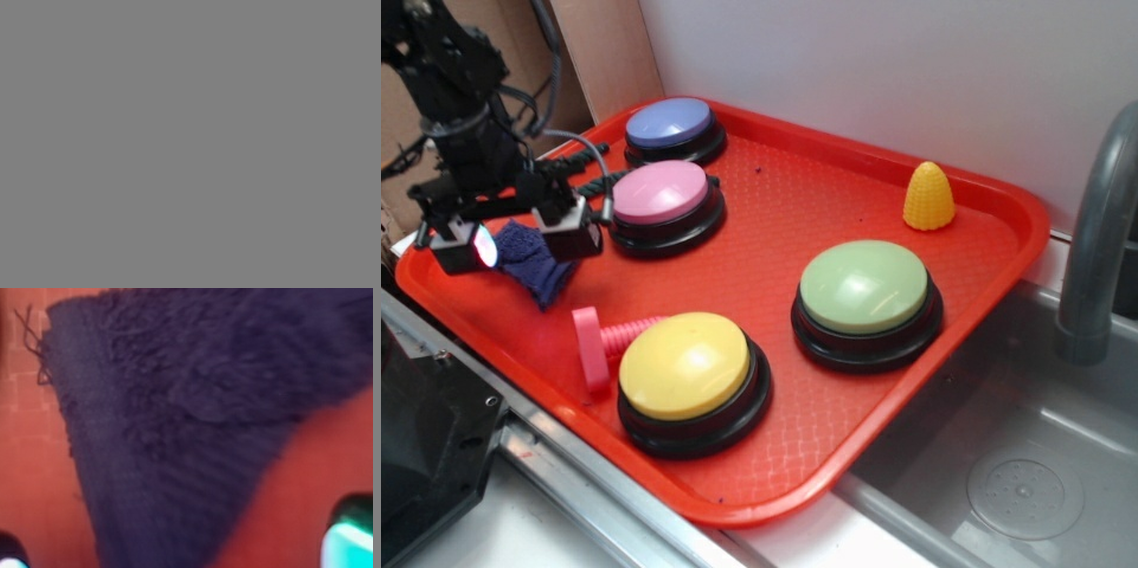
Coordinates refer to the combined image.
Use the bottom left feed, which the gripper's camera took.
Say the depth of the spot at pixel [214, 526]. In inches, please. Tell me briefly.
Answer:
Close to 3.6 inches.
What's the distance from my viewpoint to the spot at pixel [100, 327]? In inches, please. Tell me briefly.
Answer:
Looks like 3.5 inches.
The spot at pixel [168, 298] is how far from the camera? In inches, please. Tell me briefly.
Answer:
3.6 inches.
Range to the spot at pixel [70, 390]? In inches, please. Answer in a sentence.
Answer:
It's about 3.5 inches away.
